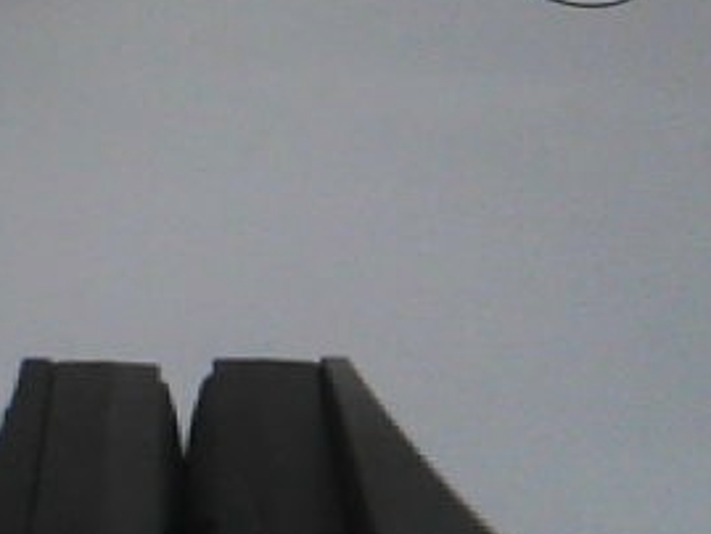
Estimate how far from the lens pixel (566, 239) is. Around 169.8 cm.
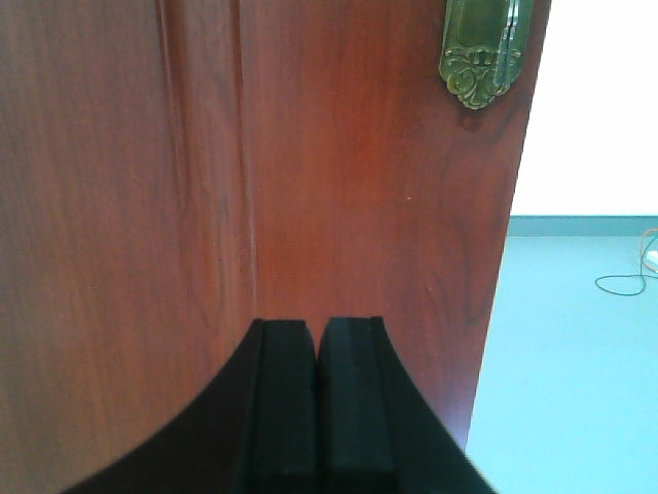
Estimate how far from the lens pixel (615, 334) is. Around 200.0 cm.
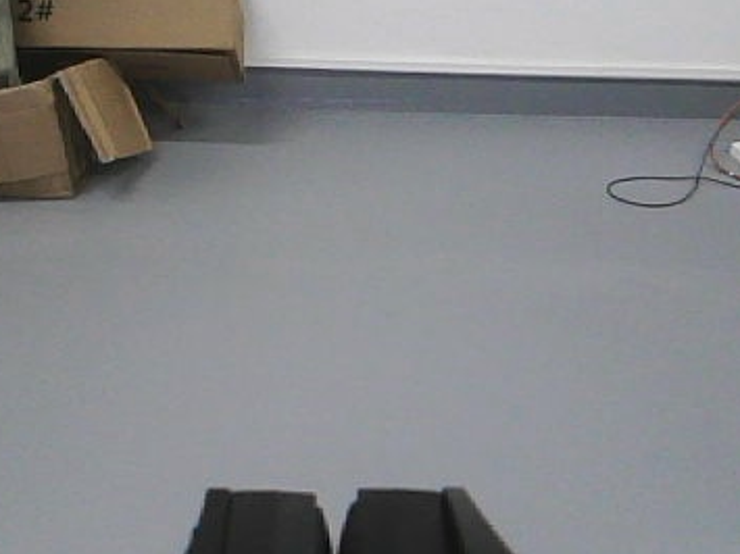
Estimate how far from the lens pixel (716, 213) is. Around 222.5 cm.
